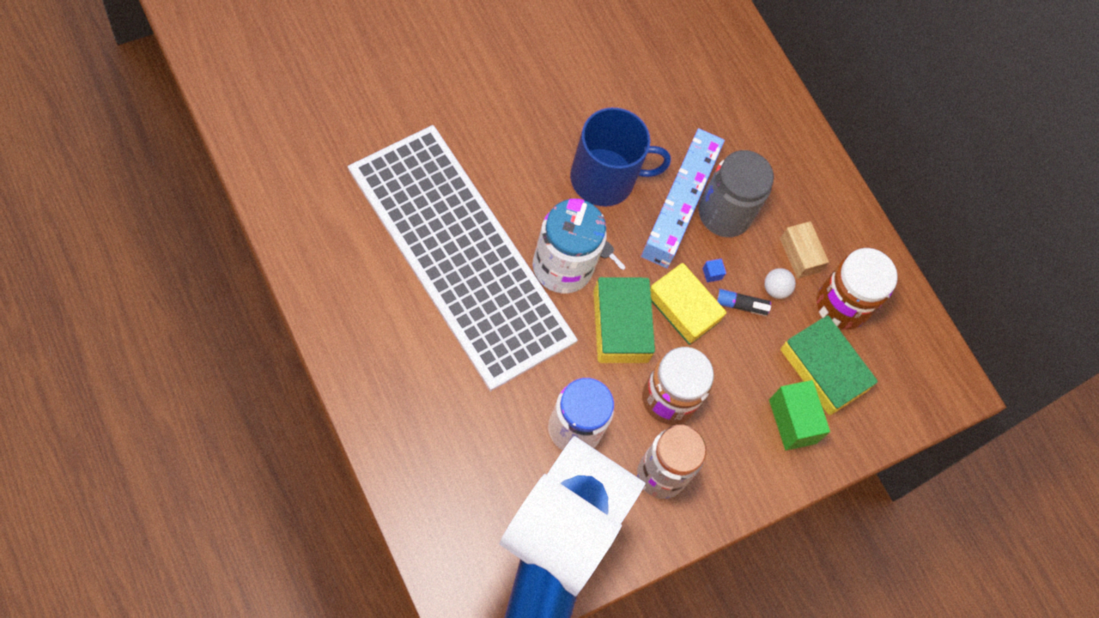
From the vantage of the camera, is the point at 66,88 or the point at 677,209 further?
the point at 66,88

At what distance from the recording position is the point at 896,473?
7.836 ft

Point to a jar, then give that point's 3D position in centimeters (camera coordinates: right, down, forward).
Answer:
(569, 245), at (2.5, -7.7, 154.2)

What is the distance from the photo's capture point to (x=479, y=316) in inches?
63.34

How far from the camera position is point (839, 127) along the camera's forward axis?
83.25 inches

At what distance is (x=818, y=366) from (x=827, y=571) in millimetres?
881

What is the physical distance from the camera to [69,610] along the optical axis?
218.3 centimetres

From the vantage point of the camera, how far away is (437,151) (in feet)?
5.55

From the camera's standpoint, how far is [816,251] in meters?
1.69

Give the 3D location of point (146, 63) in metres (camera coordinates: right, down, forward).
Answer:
(-0.827, -0.503, 2.603)

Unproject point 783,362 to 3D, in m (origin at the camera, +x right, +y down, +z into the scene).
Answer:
(0.305, 0.070, 1.656)

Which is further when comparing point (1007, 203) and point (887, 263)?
point (1007, 203)

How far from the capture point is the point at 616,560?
1530 millimetres

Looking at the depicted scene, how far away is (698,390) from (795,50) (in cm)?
86.1

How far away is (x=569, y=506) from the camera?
1254mm

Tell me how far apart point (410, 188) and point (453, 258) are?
0.12 meters

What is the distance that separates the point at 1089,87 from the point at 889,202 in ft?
1.72

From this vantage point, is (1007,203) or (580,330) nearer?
(580,330)
